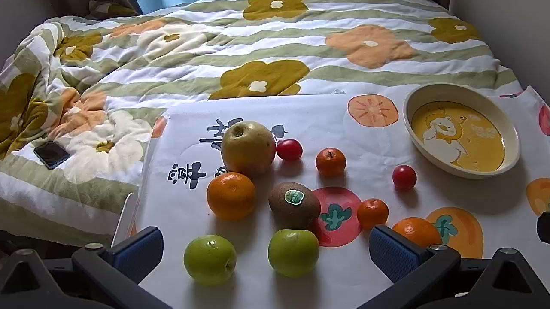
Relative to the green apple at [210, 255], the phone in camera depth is farther.
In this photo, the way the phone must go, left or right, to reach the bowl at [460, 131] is right.
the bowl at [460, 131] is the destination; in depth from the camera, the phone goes closer
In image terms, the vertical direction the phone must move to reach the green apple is down.
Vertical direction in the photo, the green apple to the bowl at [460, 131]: up.
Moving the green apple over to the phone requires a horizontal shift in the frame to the left.
